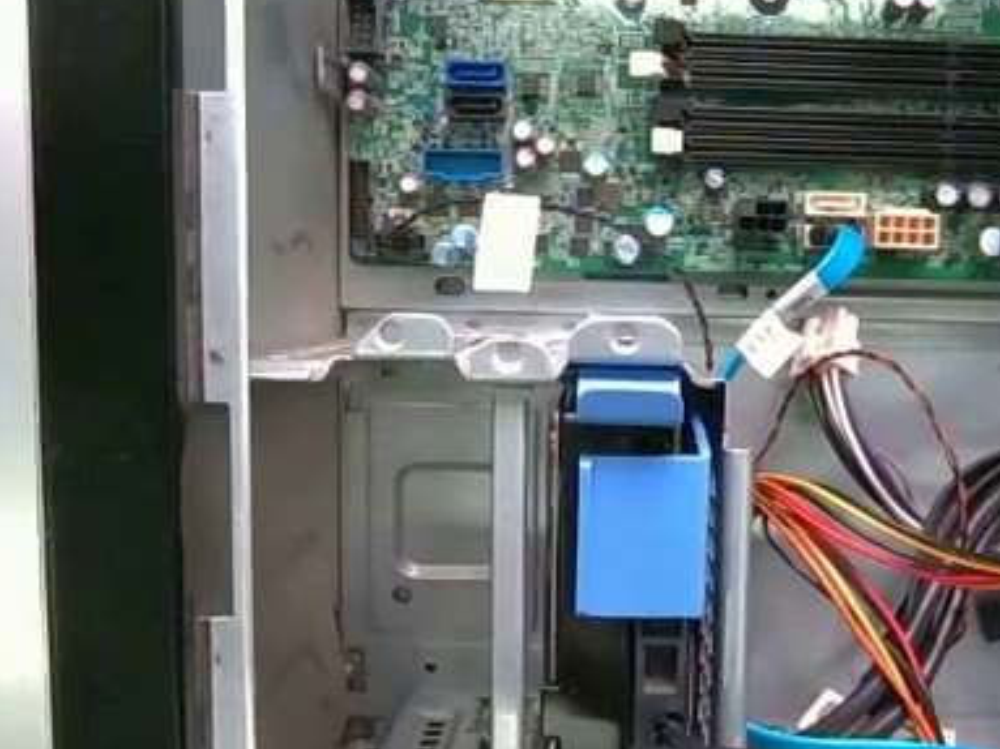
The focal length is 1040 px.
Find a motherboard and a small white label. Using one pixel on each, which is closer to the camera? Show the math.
Motherboard: at (703, 3), depth: about 29.7 cm
Small white label: at (505, 257), depth: about 24.0 cm
Comparison: 24.0 < 29.7
Answer: small white label
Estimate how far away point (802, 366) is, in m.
0.306
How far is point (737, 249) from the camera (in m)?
0.301
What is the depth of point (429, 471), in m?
0.321
